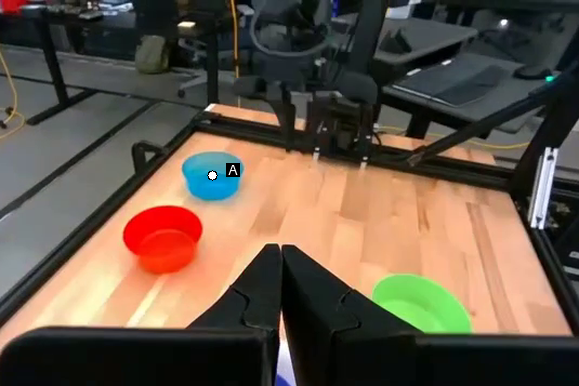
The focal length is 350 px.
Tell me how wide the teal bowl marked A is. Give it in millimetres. 110 mm
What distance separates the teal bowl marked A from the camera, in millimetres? 697 mm
